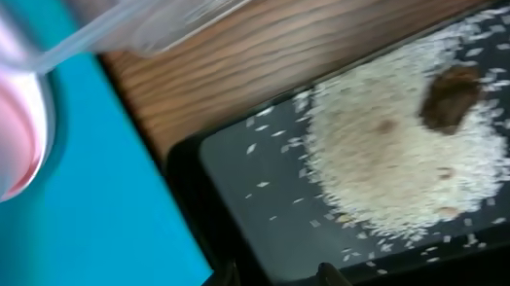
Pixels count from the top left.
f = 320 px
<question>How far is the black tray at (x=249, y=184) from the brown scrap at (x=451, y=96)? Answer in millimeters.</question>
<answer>153 mm</answer>
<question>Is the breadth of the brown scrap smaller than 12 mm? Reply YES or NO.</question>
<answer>NO</answer>
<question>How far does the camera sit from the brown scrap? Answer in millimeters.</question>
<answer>192 mm</answer>
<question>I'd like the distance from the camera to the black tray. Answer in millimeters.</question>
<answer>252 mm</answer>
